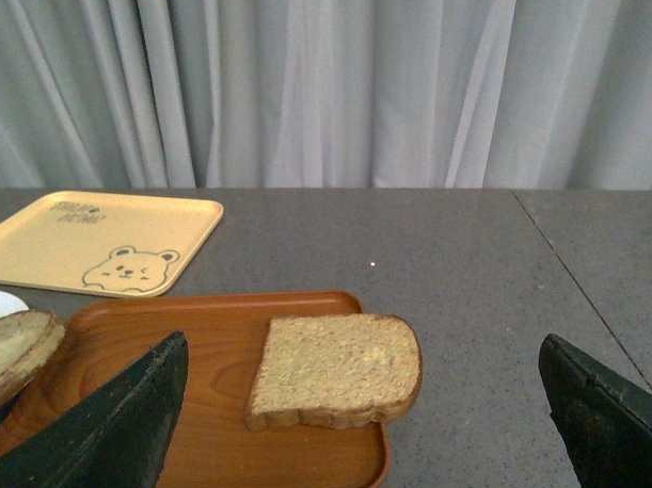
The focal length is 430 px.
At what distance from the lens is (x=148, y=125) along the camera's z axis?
0.659m

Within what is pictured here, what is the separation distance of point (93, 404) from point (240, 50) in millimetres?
624

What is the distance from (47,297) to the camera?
485mm

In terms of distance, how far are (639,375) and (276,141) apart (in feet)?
1.772

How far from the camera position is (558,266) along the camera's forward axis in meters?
0.531

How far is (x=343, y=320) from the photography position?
414mm

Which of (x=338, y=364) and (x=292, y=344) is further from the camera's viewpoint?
(x=292, y=344)

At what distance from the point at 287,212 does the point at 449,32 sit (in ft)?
1.098

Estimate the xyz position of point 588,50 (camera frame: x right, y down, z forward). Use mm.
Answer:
(370, -273, 595)

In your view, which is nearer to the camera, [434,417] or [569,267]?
[434,417]

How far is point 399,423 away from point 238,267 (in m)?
0.277

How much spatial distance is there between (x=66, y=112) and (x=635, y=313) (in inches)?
32.30

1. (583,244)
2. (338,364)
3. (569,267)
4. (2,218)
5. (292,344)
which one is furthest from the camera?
(2,218)

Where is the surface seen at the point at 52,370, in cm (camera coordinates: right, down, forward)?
(-25.3, 11.7, 39.0)

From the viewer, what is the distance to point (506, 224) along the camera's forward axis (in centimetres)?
62.3

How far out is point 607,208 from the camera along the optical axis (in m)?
0.667

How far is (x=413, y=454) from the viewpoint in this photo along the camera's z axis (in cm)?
32.4

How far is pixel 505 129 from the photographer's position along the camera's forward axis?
25.30 inches

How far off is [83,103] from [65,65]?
5.8cm

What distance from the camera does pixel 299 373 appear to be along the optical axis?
0.366 meters

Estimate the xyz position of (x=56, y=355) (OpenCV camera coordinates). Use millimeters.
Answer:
(-260, 107, 406)

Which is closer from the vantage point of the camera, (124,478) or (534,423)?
(124,478)

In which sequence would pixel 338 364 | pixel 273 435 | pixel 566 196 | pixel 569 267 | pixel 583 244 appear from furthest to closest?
pixel 566 196, pixel 583 244, pixel 569 267, pixel 338 364, pixel 273 435
